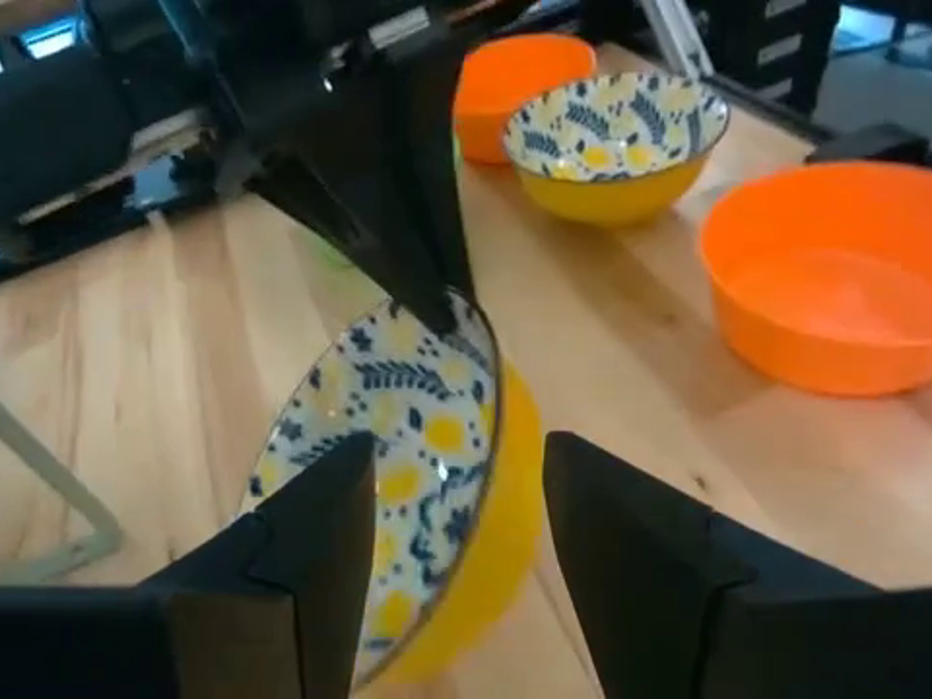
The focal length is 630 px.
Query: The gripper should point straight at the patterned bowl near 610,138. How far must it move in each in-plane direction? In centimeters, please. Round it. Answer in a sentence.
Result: To face the patterned bowl near 610,138 head-on, the hand should translate 12 cm right and 5 cm up.
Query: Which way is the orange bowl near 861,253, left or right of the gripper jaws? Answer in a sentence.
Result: The orange bowl near 861,253 is positioned to the gripper's right.
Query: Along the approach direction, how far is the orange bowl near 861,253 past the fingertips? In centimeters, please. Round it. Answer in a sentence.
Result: The gripper's remaining advance to be level with the orange bowl near 861,253 is 21 cm.
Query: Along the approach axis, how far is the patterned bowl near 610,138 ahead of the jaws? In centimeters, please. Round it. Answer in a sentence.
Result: The remaining forward travel before the fingers are even with the patterned bowl near 610,138 is 32 cm.
